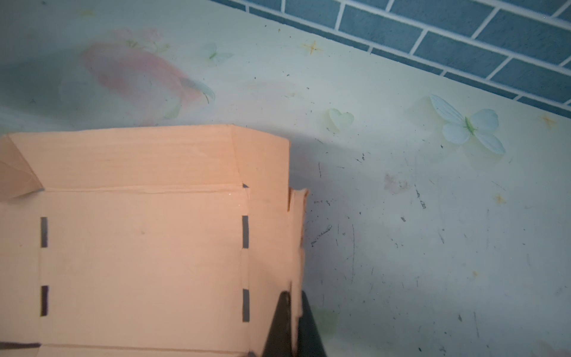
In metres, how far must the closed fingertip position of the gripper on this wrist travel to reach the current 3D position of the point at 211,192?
0.095

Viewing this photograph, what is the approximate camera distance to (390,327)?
17.2cm

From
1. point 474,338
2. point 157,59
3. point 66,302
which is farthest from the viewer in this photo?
point 157,59

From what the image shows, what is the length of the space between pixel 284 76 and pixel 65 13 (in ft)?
1.049

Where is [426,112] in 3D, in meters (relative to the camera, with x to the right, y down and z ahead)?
(0.195, -0.100, 0.289)

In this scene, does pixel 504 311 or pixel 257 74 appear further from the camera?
pixel 257 74

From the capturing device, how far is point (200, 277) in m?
0.149

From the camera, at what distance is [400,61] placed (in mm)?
339

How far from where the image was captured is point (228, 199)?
15.1 centimetres

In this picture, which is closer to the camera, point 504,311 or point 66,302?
point 66,302

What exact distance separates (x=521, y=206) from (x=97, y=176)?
43.3cm

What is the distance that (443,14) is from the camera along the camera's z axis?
275mm

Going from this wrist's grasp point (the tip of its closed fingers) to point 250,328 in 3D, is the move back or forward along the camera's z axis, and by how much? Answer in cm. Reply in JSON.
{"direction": "forward", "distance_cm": 4.3}

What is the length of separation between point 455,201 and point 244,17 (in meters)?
0.398

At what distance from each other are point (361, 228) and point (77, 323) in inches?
9.29

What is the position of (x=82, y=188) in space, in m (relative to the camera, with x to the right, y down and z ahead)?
(-0.162, 0.001, 0.157)

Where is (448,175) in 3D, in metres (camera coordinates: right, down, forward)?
(0.194, -0.013, 0.248)

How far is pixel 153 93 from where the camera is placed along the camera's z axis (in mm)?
246

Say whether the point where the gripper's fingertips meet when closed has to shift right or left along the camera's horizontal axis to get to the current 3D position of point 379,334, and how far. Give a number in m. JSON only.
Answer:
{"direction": "right", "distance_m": 0.076}

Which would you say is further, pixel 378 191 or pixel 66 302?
pixel 378 191

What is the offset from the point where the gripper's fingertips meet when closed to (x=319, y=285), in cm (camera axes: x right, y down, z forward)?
(2.7, 3.1, 8.5)

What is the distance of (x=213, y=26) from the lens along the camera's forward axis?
1.030ft

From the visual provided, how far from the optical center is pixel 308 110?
10.41 inches

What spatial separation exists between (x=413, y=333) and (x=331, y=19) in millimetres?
398

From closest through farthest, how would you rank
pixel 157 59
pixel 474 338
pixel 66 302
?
pixel 66 302 < pixel 474 338 < pixel 157 59

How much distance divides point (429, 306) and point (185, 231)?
0.221m

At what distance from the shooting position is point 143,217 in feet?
0.520
